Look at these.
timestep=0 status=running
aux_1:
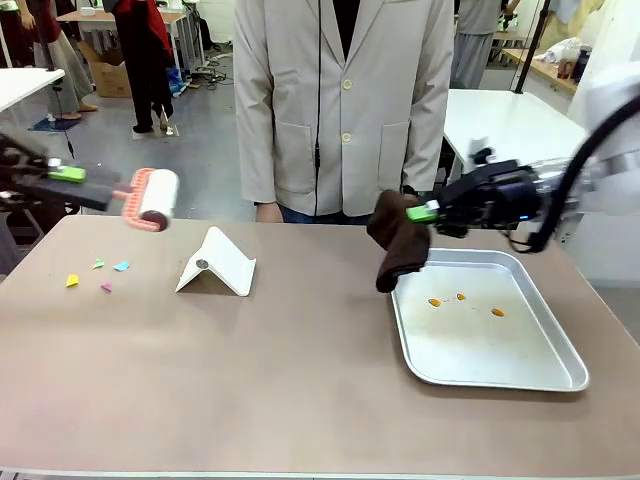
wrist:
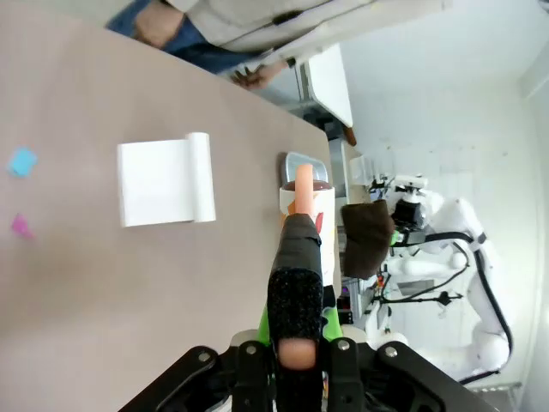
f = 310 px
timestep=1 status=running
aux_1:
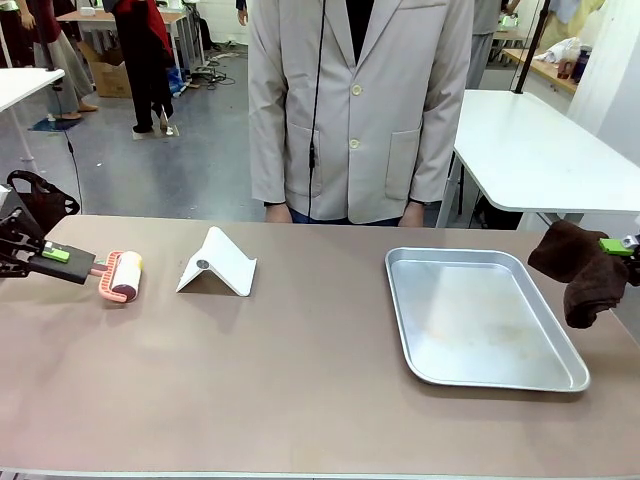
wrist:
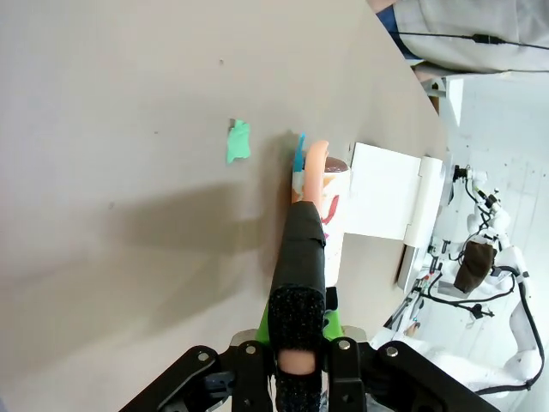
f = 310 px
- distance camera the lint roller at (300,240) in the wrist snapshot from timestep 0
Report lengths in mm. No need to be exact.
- The depth is 115 millimeters.
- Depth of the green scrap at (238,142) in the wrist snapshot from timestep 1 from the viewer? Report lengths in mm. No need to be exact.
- The green scrap at (238,142) in the wrist snapshot from timestep 1 sits about 189 millimeters away.
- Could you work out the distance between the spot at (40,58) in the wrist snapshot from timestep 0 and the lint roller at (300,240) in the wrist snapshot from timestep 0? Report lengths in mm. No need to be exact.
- Around 349 millimeters, point to point.
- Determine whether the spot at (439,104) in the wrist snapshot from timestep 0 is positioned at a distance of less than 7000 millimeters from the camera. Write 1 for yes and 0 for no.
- 1
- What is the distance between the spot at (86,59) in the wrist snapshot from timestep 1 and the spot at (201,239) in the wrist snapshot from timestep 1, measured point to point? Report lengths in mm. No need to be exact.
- Close to 121 millimeters.
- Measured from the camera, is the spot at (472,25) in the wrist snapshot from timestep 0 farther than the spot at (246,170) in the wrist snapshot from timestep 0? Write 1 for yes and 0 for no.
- 1
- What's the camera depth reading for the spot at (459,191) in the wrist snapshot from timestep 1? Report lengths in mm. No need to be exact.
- Maybe 3058 millimeters.
